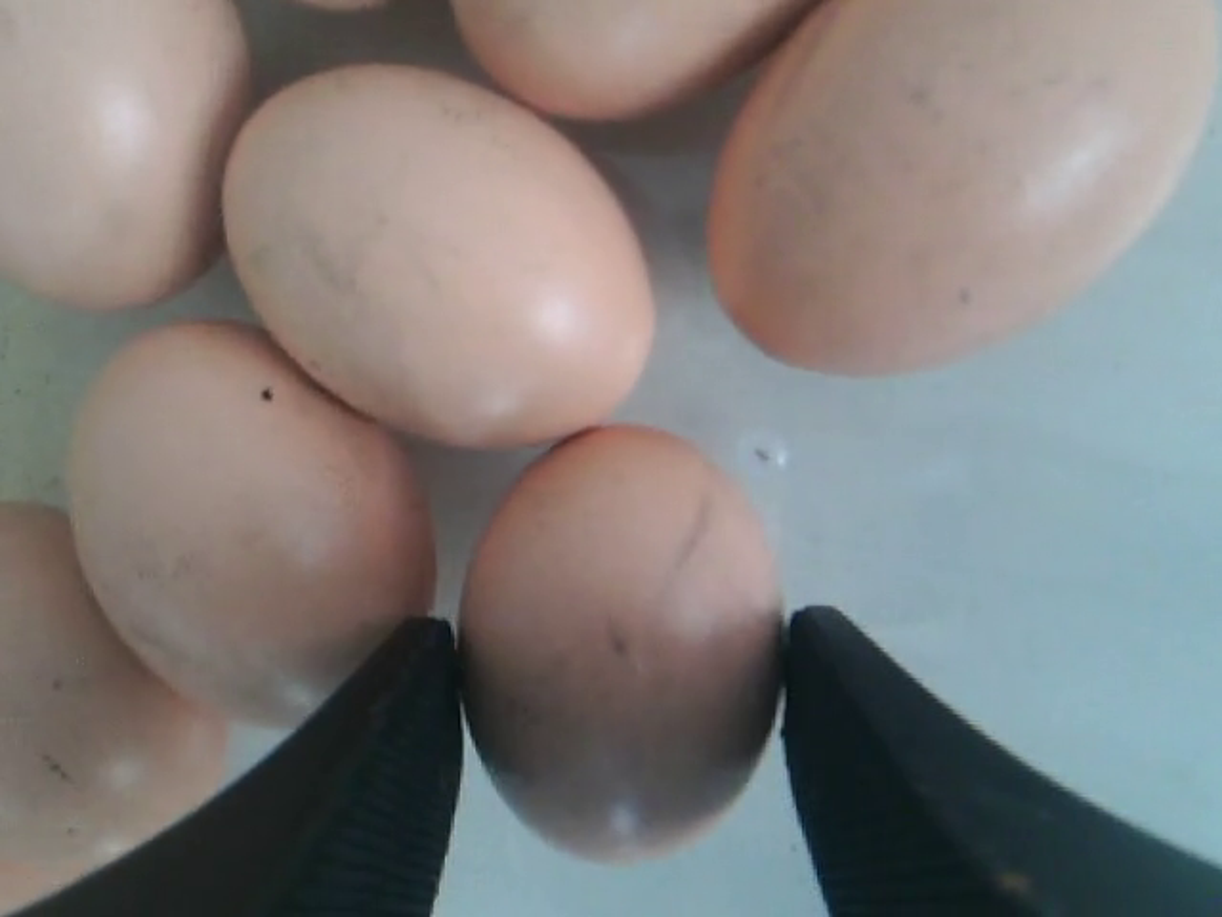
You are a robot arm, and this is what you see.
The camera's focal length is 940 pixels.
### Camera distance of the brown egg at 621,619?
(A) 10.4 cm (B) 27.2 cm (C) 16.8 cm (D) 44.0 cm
A

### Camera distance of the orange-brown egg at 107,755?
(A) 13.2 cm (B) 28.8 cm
A

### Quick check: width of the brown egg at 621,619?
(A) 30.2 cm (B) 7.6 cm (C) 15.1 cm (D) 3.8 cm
D

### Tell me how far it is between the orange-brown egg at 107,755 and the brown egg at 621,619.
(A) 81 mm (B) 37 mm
A

